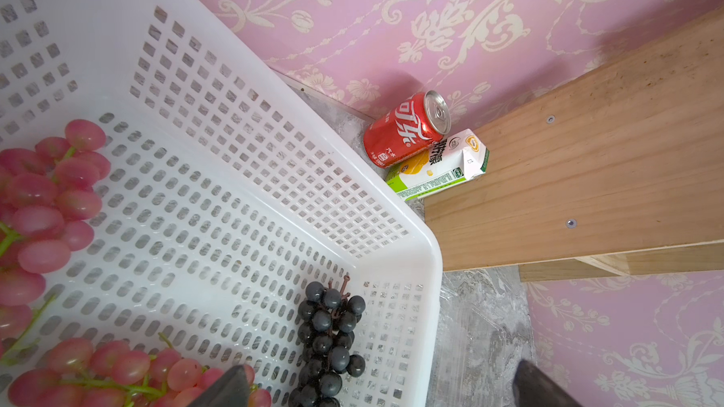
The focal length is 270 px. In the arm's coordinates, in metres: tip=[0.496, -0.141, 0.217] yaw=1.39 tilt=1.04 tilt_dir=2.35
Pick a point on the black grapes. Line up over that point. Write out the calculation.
Black grapes: at (328, 360)
Where the gripper would land: (222, 342)
Gap right in the image ≈ 0.085 m
Gap up in the image ≈ -0.018 m
Image right, in the arm's axes = (cos(yaw), sin(yaw)) = (cos(1.39), sin(1.39)) = (0.180, 0.984)
Image up, in the arm's axes = (-sin(yaw), cos(yaw)) = (-0.984, 0.180)
Move = gap right · image right + gap up · image up = 0.085 · (0.180, 0.984) + (-0.018) · (-0.984, 0.180) = (0.033, 0.080) m
New position = tip + move = (0.496, -0.141) + (0.033, 0.080) = (0.529, -0.061) m
Distance to move = √(0.033² + 0.080²) = 0.087 m
Lined up to begin with (within 0.02 m)? 0.087 ≥ 0.02, so no
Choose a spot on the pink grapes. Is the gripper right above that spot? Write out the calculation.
Pink grapes: at (103, 381)
Where the gripper would land: (222, 342)
Gap right in the image ≈ -0.068 m
Gap up in the image ≈ -0.016 m
Image right, in the arm's axes = (cos(yaw), sin(yaw)) = (cos(1.39), sin(1.39)) = (0.180, 0.984)
Image up, in the arm's axes = (-sin(yaw), cos(yaw)) = (-0.984, 0.180)
Move = gap right · image right + gap up · image up = -0.068 · (0.180, 0.984) + (-0.016) · (-0.984, 0.180) = (0.004, -0.070) m
New position = tip + move = (0.496, -0.141) + (0.004, -0.070) = (0.500, -0.211) m
Distance to move = √(0.004² + (-0.070)²) = 0.070 m
Lined up (within 0.02 m)? 0.070 ≥ 0.02, so no
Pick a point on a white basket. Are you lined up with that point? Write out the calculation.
White basket: at (250, 193)
Where the gripper would land: (222, 342)
Gap right in the image ≈ 0.004 m
Gap up in the image ≈ 0.128 m
Image right, in the arm's axes = (cos(yaw), sin(yaw)) = (cos(1.39), sin(1.39)) = (0.180, 0.984)
Image up, in the arm's axes = (-sin(yaw), cos(yaw)) = (-0.984, 0.180)
Move = gap right · image right + gap up · image up = 0.004 · (0.180, 0.984) + 0.128 · (-0.984, 0.180) = (-0.125, 0.027) m
New position = tip + move = (0.496, -0.141) + (-0.125, 0.027) = (0.371, -0.114) m
Distance to move = √((-0.125)² + 0.027²) = 0.128 m
Lined up (within 0.02 m)? 0.128 ≥ 0.02, so no
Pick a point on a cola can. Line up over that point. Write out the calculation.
Cola can: at (406, 128)
Where the gripper would land: (222, 342)
Gap right in the image ≈ 0.148 m
Gap up in the image ≈ 0.226 m
Image right, in the arm's axes = (cos(yaw), sin(yaw)) = (cos(1.39), sin(1.39)) = (0.180, 0.984)
Image up, in the arm's axes = (-sin(yaw), cos(yaw)) = (-0.984, 0.180)
Move = gap right · image right + gap up · image up = 0.148 · (0.180, 0.984) + 0.226 · (-0.984, 0.180) = (-0.196, 0.186) m
New position = tip + move = (0.496, -0.141) + (-0.196, 0.186) = (0.300, 0.045) m
Distance to move = √((-0.196)² + 0.186²) = 0.270 m
Lined up to begin with (within 0.02 m)? 0.270 ≥ 0.02, so no
